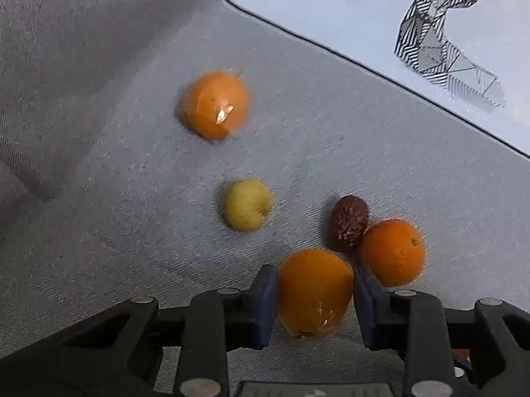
**Which of the plastic-wrapped orange at x=217, y=103 or the small yellow fruit at x=249, y=201 would a wiper moving downward from the image's top border reach sooner?
(A) the small yellow fruit
(B) the plastic-wrapped orange**
(B) the plastic-wrapped orange

**Which way, left or right, should you tell someone standing in front of the camera and facing it to turn so the bare orange at x=393, y=254 is straight ahead?
(A) left
(B) right**
(A) left

**If I poke the bare orange at x=393, y=254 on its right side, will it slide toward the centre of the photo?
(A) yes
(B) no**
(A) yes

